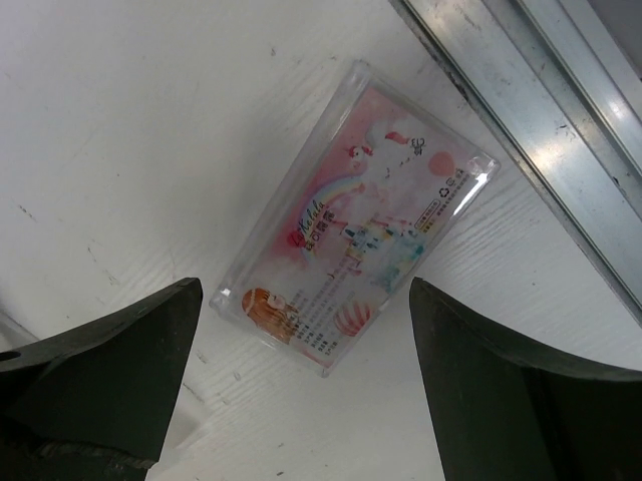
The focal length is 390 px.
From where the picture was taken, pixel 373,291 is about 16 centimeters away.
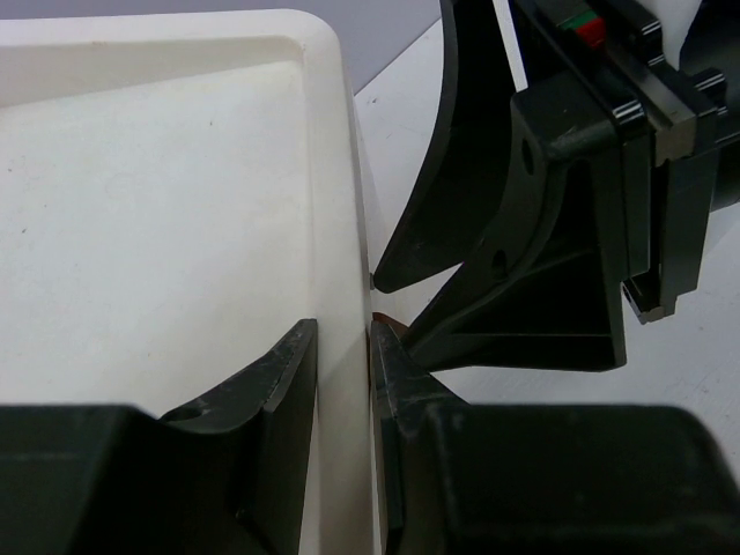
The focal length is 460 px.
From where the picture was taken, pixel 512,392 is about 36 centimeters away.
